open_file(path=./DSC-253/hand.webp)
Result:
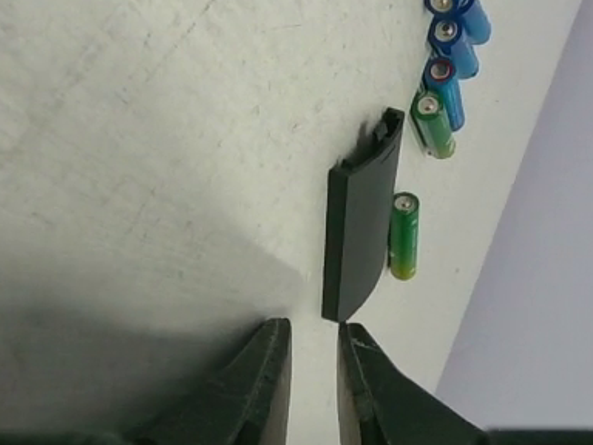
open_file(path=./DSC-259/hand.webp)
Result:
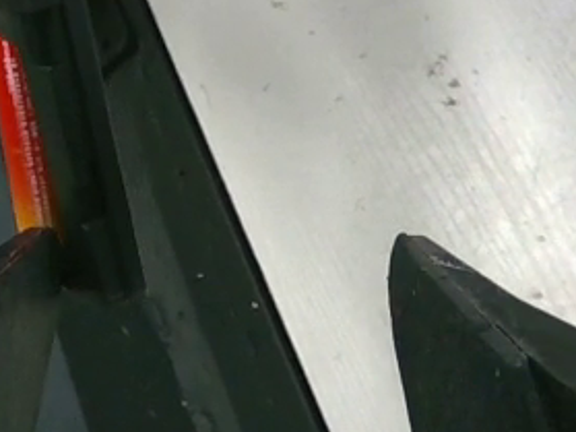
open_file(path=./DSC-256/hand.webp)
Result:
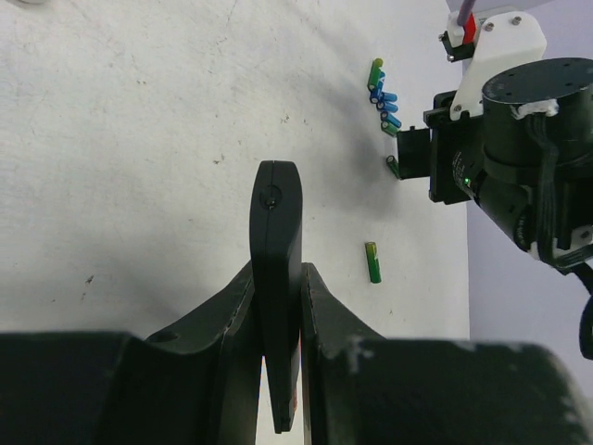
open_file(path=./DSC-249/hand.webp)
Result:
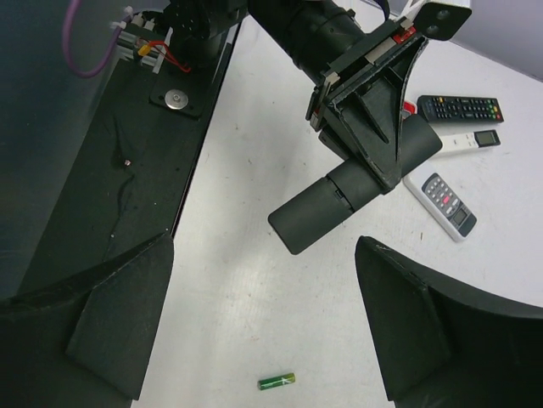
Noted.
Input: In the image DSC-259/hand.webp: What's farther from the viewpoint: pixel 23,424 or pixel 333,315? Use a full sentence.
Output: Between pixel 23,424 and pixel 333,315, the object deeper in the scene is pixel 333,315.
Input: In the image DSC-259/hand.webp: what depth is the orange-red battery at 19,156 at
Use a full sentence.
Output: Looking through the camera, the orange-red battery at 19,156 is about 13.9 centimeters away.
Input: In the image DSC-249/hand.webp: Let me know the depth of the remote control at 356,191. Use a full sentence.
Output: The depth at the remote control at 356,191 is 26.2 centimeters.
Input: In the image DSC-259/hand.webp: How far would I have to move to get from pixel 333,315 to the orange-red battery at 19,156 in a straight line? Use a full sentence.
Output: Measured point to point, pixel 333,315 and the orange-red battery at 19,156 are 23.4 centimeters apart.
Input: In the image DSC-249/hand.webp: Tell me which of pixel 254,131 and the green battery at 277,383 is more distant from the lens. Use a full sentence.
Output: Of pixel 254,131 and the green battery at 277,383, the one with the larger depth is pixel 254,131.
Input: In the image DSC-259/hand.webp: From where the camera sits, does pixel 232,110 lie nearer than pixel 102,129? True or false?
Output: False
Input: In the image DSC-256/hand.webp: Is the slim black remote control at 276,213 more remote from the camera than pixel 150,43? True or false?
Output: False
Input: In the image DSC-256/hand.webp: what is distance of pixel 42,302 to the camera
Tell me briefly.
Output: The distance from the camera to pixel 42,302 is 14.4 centimeters.
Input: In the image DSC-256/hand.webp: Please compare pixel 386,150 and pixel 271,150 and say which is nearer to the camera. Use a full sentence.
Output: For pixel 386,150 versus pixel 271,150, closer to the camera is pixel 271,150.
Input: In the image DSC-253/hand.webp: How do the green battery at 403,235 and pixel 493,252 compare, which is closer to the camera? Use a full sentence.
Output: Measured from the camera, the closer of the green battery at 403,235 and pixel 493,252 is the green battery at 403,235.
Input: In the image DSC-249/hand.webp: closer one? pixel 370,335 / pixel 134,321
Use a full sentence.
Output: Of pixel 370,335 and pixel 134,321, the camera is closer to pixel 134,321.
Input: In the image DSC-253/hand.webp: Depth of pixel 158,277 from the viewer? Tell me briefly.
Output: From the lens, pixel 158,277 is about 9.8 centimeters away.
